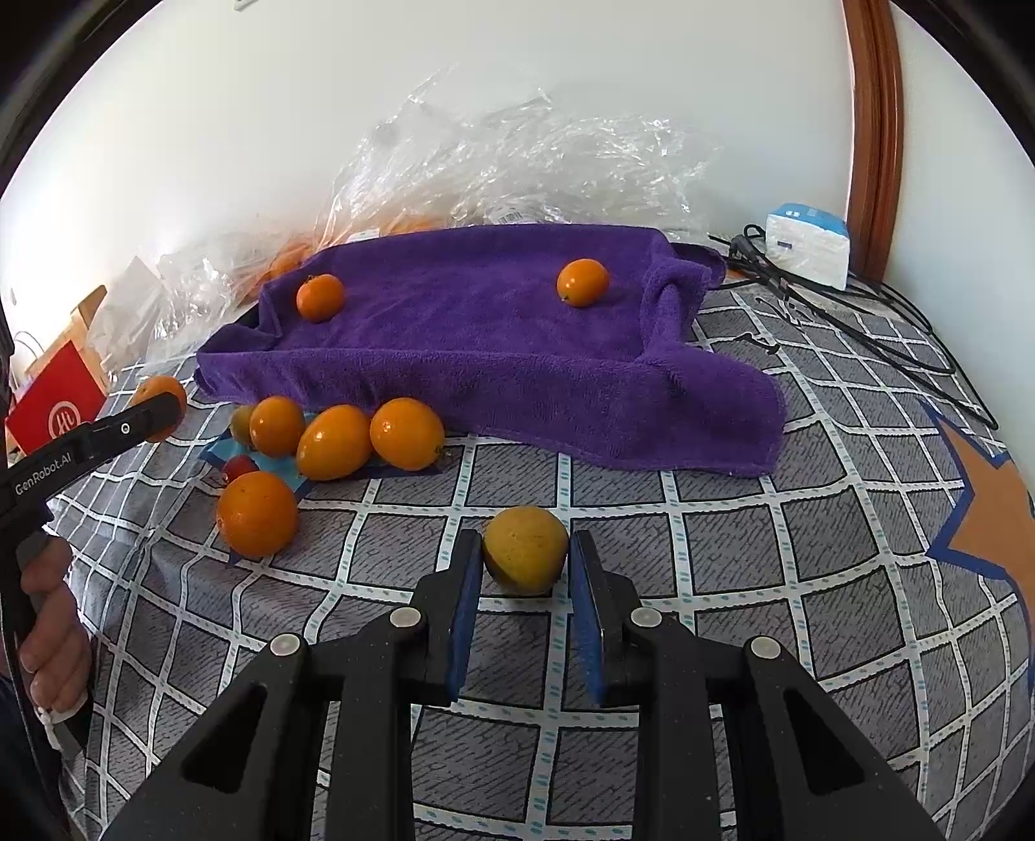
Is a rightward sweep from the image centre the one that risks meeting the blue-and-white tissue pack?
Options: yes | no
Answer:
yes
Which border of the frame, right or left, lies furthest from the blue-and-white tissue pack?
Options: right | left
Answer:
left
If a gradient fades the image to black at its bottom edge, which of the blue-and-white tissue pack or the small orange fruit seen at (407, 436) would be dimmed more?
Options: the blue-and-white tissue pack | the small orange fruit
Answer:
the small orange fruit
